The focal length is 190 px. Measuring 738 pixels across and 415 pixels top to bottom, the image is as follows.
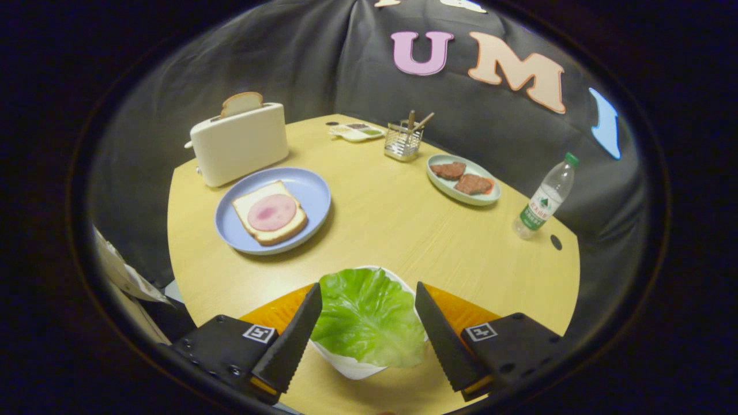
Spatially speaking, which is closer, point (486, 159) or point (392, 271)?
point (392, 271)

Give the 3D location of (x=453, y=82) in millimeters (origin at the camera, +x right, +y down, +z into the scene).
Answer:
(294, -567, 488)

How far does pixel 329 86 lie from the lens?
2.549 feet

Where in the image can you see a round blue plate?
[305,187]

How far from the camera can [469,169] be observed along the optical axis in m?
0.49

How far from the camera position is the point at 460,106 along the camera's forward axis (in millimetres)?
540

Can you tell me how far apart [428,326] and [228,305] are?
27.5cm

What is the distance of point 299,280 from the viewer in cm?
23.9

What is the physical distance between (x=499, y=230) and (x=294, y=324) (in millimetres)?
402

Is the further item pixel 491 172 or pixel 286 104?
pixel 286 104

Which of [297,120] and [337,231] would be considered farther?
[297,120]

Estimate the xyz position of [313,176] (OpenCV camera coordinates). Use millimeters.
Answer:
(-118, -86, 346)

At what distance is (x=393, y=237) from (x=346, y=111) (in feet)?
2.99

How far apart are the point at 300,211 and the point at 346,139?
1.234 feet

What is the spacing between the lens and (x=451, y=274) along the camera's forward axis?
0.886 ft

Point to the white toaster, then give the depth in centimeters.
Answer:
(239, 144), 29.7 centimeters

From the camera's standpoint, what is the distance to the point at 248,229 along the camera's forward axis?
0.820ft

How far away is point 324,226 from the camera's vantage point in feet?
1.04

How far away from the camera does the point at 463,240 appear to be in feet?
1.04

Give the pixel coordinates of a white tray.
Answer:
(351,366)
